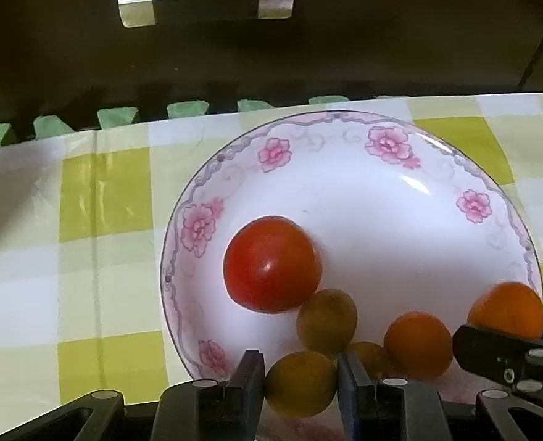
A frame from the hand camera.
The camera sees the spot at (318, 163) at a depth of twenty-five centimetres.
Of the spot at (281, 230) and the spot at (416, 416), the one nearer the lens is the spot at (416, 416).
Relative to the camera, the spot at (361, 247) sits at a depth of twenty-three centimetres.
